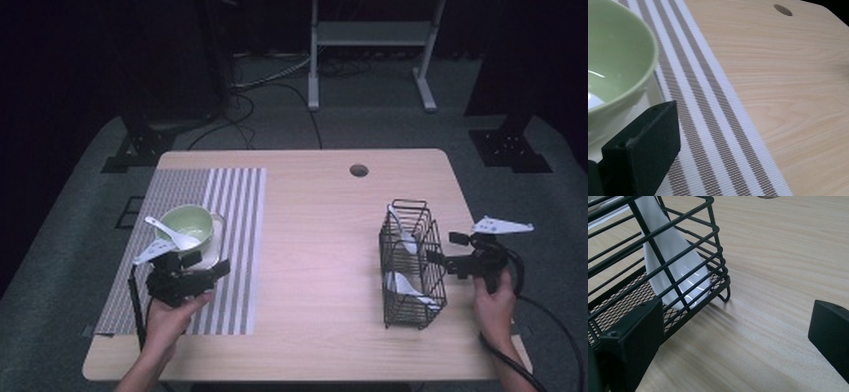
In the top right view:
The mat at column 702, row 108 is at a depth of 8.7 in.
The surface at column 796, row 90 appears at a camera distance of 11.4 in.
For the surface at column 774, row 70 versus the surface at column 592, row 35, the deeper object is the surface at column 774, row 70.
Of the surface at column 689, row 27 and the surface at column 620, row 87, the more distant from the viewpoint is the surface at column 689, row 27.
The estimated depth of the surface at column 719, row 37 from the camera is 12.5 in.
